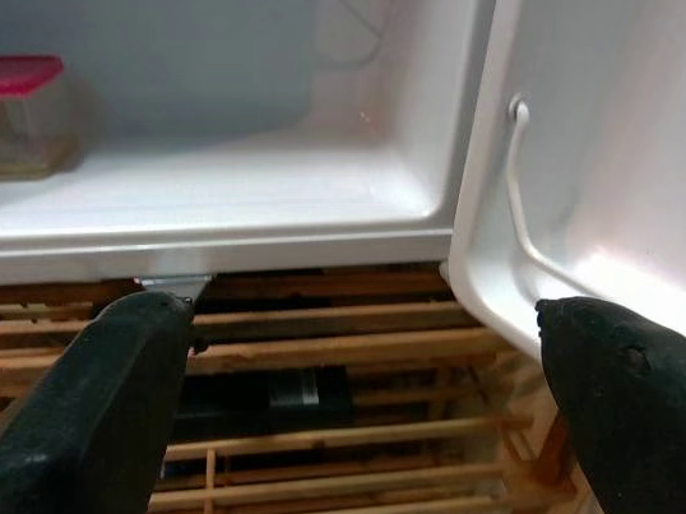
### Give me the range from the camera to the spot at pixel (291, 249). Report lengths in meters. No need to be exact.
Close to 0.34 m.

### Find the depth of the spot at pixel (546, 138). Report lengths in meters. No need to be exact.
Close to 0.21 m.

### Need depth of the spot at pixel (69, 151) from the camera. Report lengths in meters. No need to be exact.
I'd estimate 0.41 m.

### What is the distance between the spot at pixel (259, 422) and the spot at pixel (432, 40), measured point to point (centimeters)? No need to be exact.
Approximately 33 cm.

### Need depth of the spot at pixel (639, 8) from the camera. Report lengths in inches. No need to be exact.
8 in.

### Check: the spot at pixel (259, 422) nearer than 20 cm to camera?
no

